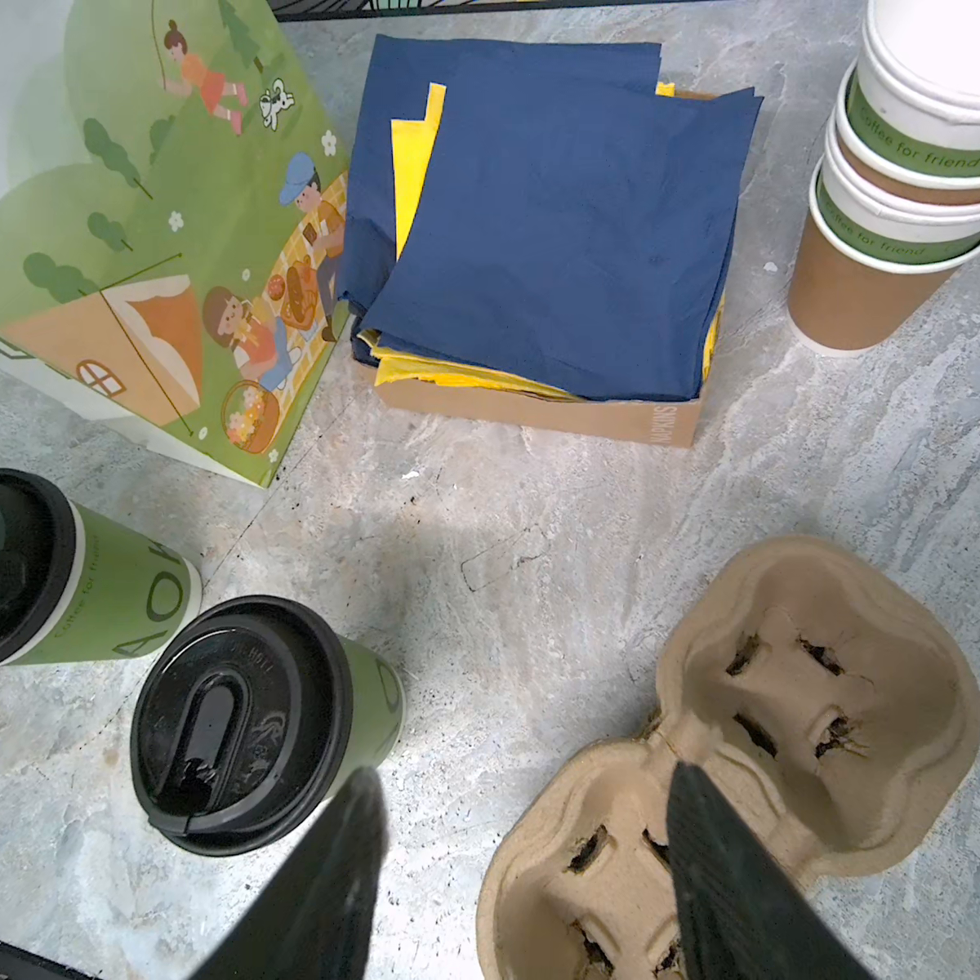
Prompt: Because of the black lid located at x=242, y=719, which side of the frame is the safe lane, left or right?
(A) right
(B) left
Response: (A) right

Prompt: Suppose the robot picks up the black lid, then the brown pulp cup carrier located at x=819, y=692. Which way does its hand move between the picks, left or right?
(A) left
(B) right
Response: (B) right

Prompt: Viewing the camera frame through a mirror by mistake, on which side of the gripper would the brown pulp cup carrier seem to be, left or right?
(A) left
(B) right
Response: (A) left

